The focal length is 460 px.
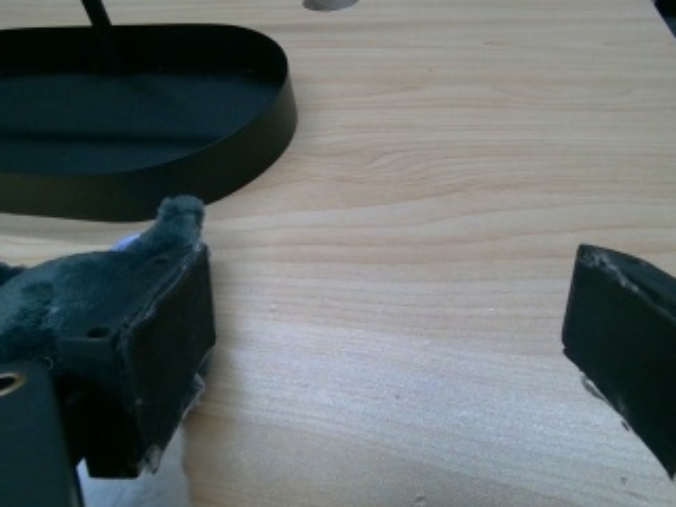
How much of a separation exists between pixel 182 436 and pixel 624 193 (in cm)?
20.8

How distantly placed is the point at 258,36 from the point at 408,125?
11.1cm

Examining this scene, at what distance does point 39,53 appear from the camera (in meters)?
0.342

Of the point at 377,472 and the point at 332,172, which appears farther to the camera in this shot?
the point at 332,172

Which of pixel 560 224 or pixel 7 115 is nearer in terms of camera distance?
pixel 560 224

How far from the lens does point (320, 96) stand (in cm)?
28.8

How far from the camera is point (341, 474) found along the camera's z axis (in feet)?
0.452

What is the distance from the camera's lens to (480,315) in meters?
0.169

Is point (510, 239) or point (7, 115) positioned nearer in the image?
point (510, 239)

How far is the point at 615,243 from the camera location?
185 mm

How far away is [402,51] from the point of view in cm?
31.7

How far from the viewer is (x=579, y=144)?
22.9 cm

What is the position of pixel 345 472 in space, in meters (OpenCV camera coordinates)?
(0.002, 0.066, 0.138)

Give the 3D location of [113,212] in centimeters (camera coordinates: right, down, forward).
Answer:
(-10.8, -2.0, 22.2)

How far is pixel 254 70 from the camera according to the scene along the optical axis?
30.4cm

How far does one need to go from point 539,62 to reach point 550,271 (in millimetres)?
176

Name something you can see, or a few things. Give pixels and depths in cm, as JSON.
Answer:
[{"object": "toy", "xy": [32, 294], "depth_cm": 13.3}]

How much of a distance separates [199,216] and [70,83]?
0.227 meters
